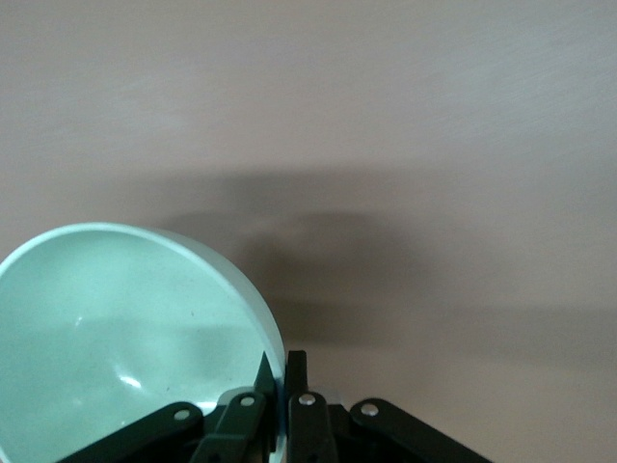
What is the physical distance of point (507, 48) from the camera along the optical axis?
0.583 feet

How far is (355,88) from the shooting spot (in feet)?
0.649

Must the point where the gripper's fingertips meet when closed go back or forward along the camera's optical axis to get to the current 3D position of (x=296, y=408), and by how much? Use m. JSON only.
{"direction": "back", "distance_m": 0.051}

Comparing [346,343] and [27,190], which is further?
[27,190]

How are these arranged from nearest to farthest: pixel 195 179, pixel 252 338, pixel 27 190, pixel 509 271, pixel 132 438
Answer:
pixel 132 438, pixel 252 338, pixel 509 271, pixel 195 179, pixel 27 190

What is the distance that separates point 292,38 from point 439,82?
0.264 feet

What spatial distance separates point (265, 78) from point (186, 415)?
6.73 inches

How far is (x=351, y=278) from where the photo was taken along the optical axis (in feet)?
0.734

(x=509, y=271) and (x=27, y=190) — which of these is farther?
(x=27, y=190)

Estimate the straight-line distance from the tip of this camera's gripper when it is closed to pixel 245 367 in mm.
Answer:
30

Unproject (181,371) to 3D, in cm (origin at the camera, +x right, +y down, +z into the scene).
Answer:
(-6.7, 7.2, 19.4)

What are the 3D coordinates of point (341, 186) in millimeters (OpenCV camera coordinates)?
(17, -26, 212)

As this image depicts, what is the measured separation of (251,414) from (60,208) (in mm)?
230

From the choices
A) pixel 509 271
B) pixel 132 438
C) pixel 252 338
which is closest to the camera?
pixel 132 438

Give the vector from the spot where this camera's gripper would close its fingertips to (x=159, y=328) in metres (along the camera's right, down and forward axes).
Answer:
(-0.066, -0.011, 0.025)

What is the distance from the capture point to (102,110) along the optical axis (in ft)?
0.769

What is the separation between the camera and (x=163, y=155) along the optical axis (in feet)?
0.762

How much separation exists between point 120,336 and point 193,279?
53 mm

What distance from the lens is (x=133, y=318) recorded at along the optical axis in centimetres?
18.6

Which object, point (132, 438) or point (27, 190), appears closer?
point (132, 438)

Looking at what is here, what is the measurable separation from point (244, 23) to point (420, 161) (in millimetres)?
122

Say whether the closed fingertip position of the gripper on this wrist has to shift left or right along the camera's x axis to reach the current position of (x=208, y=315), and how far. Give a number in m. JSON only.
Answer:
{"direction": "left", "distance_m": 0.039}

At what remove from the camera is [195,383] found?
0.633 ft

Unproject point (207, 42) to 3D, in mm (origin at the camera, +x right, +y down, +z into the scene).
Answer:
(-58, -107, 209)

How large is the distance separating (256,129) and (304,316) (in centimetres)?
11.8

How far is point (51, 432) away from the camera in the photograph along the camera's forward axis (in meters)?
0.167

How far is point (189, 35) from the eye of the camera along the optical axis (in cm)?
21.1
